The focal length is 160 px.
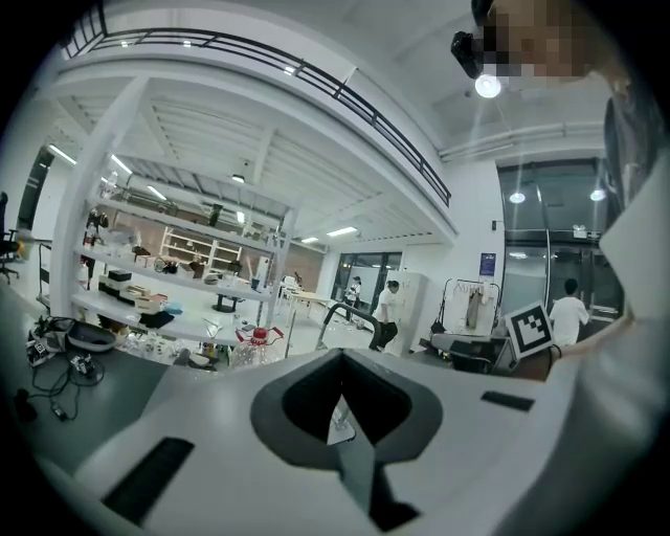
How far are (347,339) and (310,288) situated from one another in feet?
9.16

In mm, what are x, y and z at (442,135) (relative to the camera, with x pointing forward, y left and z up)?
(2730, -2520, 3243)

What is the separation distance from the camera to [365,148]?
1.56 m

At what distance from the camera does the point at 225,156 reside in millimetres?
2056

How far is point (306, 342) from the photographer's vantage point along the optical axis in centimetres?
285.3

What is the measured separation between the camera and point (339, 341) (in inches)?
128.80

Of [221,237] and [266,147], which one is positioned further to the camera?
[266,147]

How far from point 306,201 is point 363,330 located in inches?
152.12

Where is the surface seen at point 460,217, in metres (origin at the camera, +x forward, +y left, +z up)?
(3.027, -2.807, 1.196)

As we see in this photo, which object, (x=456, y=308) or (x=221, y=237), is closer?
(x=221, y=237)

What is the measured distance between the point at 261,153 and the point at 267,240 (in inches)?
58.86

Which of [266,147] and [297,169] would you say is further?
[297,169]

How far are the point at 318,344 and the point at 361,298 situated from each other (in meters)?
4.33

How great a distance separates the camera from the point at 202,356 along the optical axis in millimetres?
1144

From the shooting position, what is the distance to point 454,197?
3.17m

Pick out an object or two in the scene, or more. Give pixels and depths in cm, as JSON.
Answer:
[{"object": "jug", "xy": [253, 340], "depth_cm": 62.1}]

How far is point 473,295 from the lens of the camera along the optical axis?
224.4 cm

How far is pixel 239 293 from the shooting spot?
1.14 m
